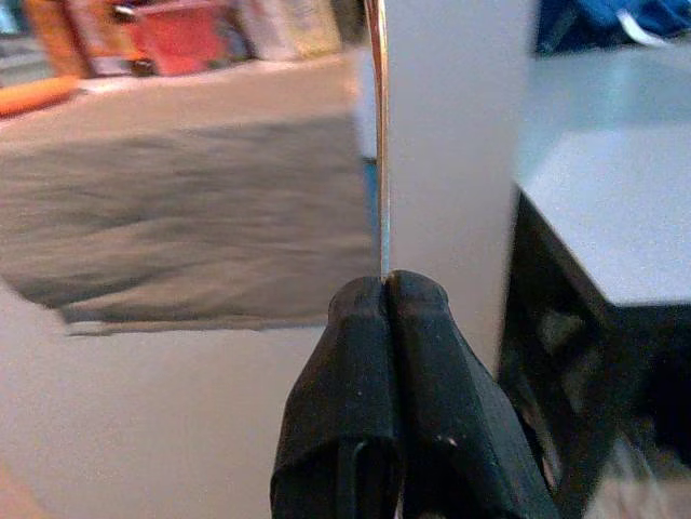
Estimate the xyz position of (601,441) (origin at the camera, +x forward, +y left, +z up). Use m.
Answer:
(0.322, -0.188, -0.138)

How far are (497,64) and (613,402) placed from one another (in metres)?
0.232

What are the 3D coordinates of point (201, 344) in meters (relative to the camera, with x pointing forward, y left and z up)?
(0.419, 0.143, -0.084)

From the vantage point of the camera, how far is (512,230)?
0.315 m

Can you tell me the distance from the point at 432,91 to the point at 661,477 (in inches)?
23.22

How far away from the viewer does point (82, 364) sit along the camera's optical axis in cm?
45.3

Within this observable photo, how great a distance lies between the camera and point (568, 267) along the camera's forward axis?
0.261 m

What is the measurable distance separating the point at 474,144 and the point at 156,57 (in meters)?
0.510

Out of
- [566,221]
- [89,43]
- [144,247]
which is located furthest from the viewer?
[89,43]

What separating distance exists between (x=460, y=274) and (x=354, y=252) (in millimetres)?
83

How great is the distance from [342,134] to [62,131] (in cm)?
23.6

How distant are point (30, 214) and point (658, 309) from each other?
1.394 ft

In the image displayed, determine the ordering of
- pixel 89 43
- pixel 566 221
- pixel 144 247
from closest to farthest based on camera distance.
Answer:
pixel 566 221 < pixel 144 247 < pixel 89 43

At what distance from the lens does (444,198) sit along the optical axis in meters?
0.302

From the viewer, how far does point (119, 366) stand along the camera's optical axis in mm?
449

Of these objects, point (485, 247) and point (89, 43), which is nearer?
point (485, 247)

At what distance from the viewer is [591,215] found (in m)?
0.285

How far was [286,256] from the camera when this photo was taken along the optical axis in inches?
13.44

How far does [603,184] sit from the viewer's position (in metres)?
0.323

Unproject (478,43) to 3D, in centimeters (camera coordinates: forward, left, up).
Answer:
(24.8, -7.4, 12.2)

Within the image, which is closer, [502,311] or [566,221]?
[566,221]

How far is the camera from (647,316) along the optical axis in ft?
0.734

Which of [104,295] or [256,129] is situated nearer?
[256,129]
